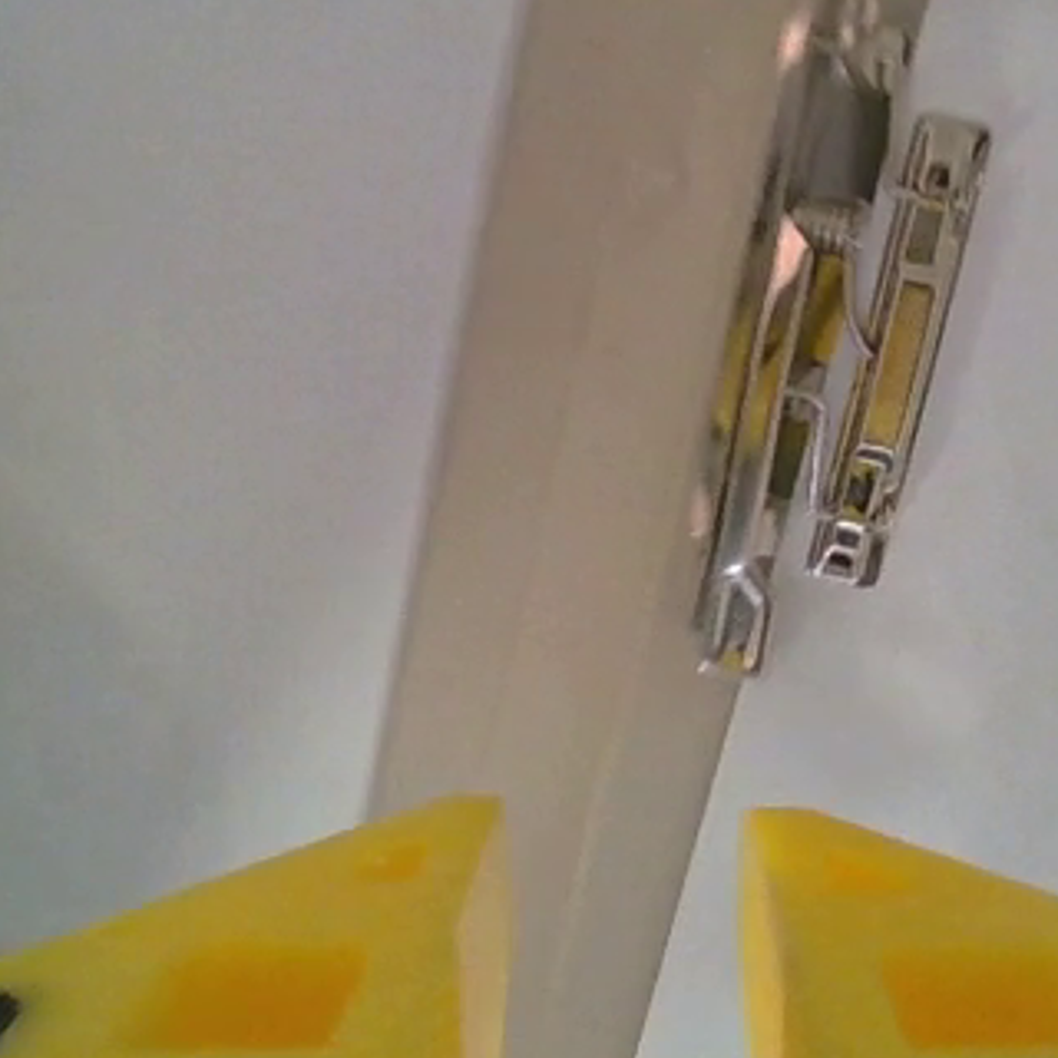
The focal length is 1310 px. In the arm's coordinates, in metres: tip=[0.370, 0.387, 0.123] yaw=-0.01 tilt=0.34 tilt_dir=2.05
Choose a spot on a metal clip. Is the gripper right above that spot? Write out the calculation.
Metal clip: at (834, 358)
Spot straight below the gripper: (747, 503)
Offset right in the image ≈ 0.013 m
Offset up in the image ≈ 0.023 m
Image right, in the arm's axes = (cos(yaw), sin(yaw)) = (cos(-0.01), sin(-0.01)) = (1.000, -0.010)
Image up, in the arm's axes = (-sin(yaw), cos(yaw)) = (0.010, 1.000)
Move = offset right · image right + offset up · image up = 0.013 · (1.000, -0.010) + 0.023 · (0.010, 1.000) = (0.013, 0.023) m
New position = tip + move = (0.370, 0.387) + (0.013, 0.023) = (0.383, 0.410) m
Distance to move = √(0.013² + 0.023²) = 0.026 m
Lined up (within 0.02 m)? 0.026 ≥ 0.02, so no
